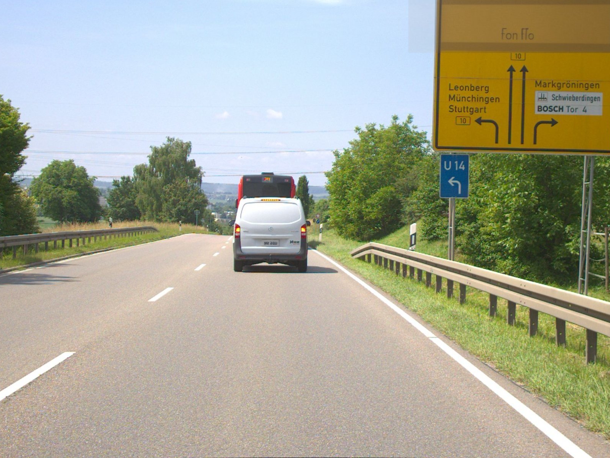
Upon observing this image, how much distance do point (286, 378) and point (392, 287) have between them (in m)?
13.4

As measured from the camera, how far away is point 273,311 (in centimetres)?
1956

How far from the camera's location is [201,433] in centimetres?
897

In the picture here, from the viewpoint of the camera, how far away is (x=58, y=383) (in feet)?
37.4

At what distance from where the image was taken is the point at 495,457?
26.8ft

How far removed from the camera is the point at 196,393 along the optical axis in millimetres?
10917

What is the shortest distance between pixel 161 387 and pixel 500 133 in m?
16.7

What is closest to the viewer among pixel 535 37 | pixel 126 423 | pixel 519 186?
pixel 126 423

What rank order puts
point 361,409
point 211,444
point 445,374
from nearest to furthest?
point 211,444
point 361,409
point 445,374

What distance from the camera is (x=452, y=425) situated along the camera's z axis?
932 centimetres

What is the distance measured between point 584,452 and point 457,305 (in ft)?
35.0

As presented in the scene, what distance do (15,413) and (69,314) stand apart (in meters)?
9.08

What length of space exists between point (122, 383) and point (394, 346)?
163 inches

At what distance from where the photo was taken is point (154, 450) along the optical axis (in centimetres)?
833

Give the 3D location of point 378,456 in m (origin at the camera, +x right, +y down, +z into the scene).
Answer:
(0.46, 1.42, 8.21)

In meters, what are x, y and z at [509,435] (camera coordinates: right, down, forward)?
(1.40, 1.41, 8.99)

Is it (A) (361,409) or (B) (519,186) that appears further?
(B) (519,186)

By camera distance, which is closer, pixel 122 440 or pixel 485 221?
pixel 122 440

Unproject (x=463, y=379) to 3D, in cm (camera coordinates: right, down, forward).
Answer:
(144, 136, 1189)

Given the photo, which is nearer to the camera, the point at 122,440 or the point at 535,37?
the point at 122,440

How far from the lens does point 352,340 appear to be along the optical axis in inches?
603

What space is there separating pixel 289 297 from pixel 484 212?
1851 centimetres

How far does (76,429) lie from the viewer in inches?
359
